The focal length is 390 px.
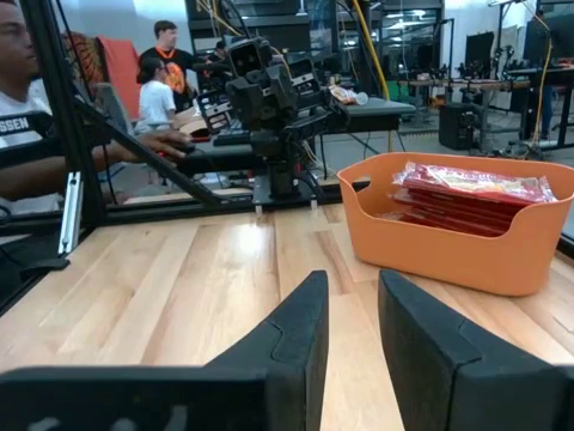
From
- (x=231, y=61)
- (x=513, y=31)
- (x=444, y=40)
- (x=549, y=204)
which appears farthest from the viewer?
(x=444, y=40)

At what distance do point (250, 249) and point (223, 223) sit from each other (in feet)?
0.446

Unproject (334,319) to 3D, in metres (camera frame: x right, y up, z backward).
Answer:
(0.051, -0.111, -0.410)

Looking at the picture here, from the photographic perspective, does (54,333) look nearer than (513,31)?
Yes

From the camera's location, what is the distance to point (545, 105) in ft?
12.312

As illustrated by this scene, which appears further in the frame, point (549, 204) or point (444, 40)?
point (444, 40)

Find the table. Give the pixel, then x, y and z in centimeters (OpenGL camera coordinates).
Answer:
(179, 287), at (-13.5, -9.3, -50.7)

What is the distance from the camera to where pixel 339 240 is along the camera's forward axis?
1.963 ft

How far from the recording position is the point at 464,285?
1.426 feet

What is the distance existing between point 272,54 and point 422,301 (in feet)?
2.011

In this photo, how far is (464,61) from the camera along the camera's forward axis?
14.875ft

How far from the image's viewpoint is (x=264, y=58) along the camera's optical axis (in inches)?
23.91

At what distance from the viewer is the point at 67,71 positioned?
67.0 centimetres

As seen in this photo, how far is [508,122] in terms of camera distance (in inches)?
165.63

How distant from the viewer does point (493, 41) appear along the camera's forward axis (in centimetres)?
415.9

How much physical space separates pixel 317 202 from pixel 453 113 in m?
4.021

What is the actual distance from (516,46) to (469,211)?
15.108ft

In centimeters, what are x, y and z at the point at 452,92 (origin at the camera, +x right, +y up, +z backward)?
(198.3, 146.6, -445.3)
